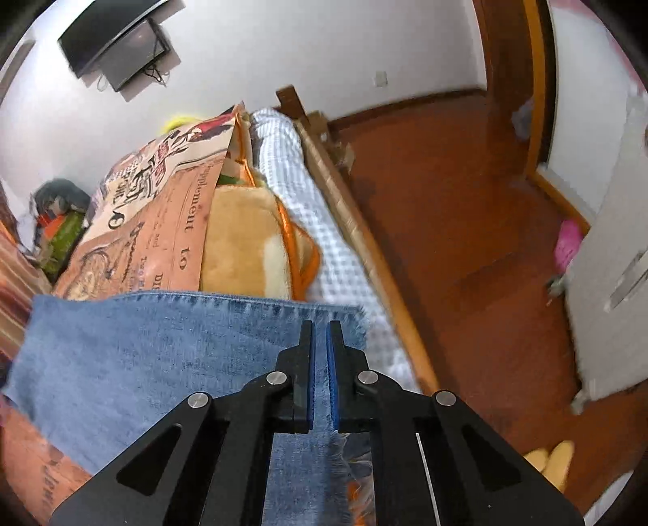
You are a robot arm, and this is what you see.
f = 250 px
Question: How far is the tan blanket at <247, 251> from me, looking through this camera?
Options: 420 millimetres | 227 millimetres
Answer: 227 millimetres

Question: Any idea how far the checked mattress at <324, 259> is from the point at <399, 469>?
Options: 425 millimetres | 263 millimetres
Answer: 263 millimetres

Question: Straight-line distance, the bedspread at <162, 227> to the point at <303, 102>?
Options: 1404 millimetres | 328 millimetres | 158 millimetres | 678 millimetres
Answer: 1404 millimetres

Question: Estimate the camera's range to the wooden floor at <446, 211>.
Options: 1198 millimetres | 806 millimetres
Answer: 806 millimetres

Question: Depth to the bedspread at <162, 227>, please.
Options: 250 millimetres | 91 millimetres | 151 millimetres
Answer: 250 millimetres

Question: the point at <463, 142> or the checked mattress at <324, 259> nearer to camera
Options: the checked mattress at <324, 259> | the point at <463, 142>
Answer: the checked mattress at <324, 259>

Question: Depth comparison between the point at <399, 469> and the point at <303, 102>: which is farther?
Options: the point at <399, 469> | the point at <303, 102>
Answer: the point at <303, 102>

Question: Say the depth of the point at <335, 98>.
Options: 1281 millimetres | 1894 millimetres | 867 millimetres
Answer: 1281 millimetres

